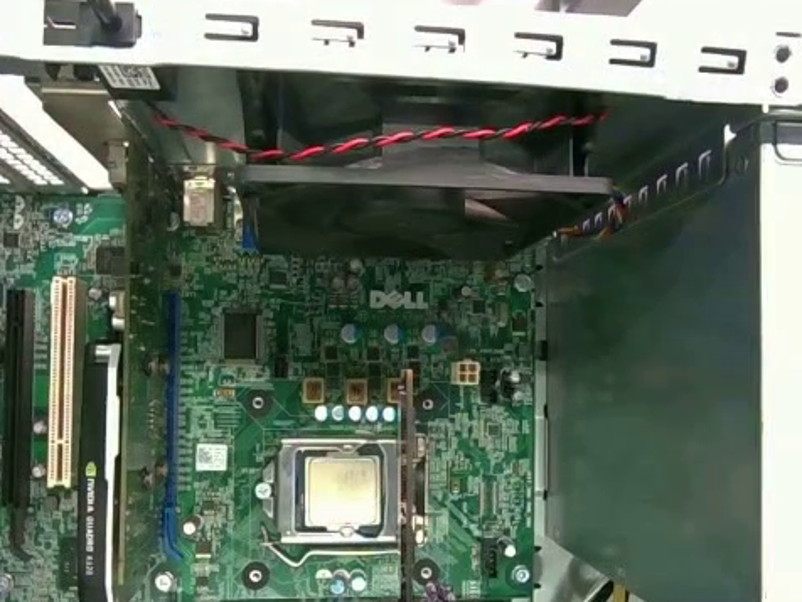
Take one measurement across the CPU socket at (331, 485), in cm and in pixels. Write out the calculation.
Physical size: about 4.5 cm
Endpoints: (331, 439), (331, 543)
Apparent size = 543 - 439 = 104 px
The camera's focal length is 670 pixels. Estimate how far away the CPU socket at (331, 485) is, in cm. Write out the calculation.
Distance = focal length * physical size / apparent size = 670 * 4.5 / 104 = 29.0 cm
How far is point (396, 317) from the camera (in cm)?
30.1
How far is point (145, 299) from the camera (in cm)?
24.0
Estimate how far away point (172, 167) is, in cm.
25.7
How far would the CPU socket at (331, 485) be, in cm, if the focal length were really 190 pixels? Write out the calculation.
Distance = focal length * physical size / apparent size = 190 * 4.5 / 104 = 8.2 cm
